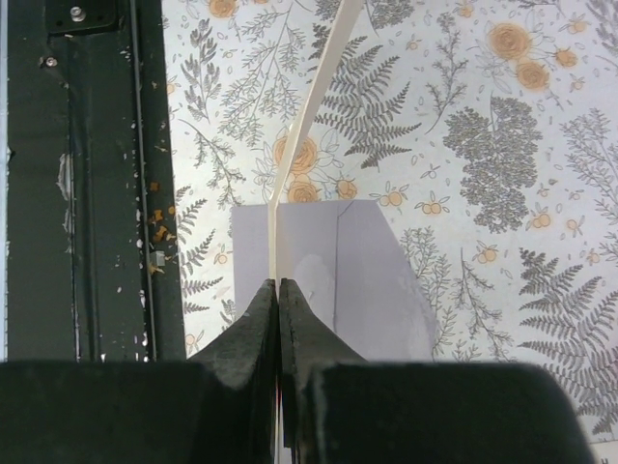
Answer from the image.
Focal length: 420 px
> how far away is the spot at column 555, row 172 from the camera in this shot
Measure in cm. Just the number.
39.1
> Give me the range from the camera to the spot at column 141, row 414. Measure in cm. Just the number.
3.0
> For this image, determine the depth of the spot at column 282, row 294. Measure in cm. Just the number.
12.4
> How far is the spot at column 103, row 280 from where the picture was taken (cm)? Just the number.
35.1
